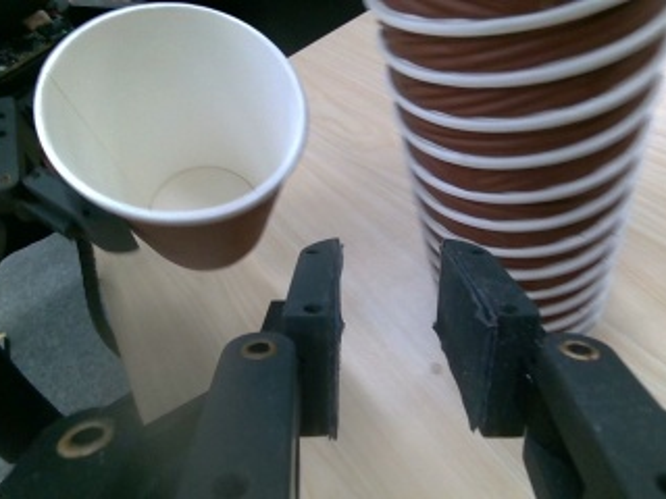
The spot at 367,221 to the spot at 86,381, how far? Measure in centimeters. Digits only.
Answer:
118.6
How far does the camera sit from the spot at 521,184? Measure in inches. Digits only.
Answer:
5.5
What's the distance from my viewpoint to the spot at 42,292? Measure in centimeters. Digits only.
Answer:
151.9
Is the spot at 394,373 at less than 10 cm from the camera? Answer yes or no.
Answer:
no
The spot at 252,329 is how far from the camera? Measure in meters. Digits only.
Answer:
0.290
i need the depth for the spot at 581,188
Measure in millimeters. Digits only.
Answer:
138
